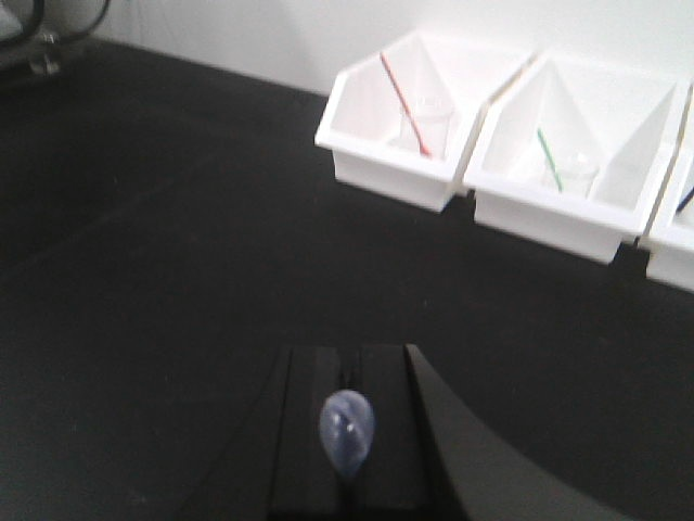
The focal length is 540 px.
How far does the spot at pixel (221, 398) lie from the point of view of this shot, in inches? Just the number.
14.3

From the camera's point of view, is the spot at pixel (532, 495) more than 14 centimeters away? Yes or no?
no

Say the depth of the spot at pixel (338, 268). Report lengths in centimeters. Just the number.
47.6

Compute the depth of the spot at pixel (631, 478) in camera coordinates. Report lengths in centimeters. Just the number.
32.7

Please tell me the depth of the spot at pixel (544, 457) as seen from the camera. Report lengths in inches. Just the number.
13.2

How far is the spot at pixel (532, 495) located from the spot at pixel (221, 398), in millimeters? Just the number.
323

